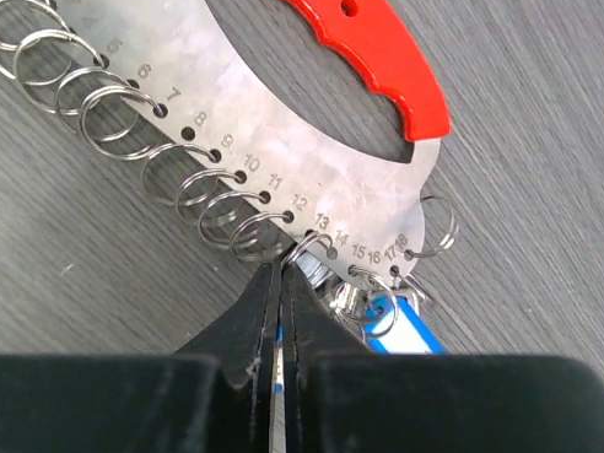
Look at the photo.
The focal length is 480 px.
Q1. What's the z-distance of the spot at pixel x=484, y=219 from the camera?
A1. The depth is 20.5 cm.

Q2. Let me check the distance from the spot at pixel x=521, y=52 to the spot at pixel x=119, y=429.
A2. They're about 21.8 cm apart.

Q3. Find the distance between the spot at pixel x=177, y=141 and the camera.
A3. 14.5 cm from the camera.

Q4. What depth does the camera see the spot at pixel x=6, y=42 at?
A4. About 12.8 cm from the camera.

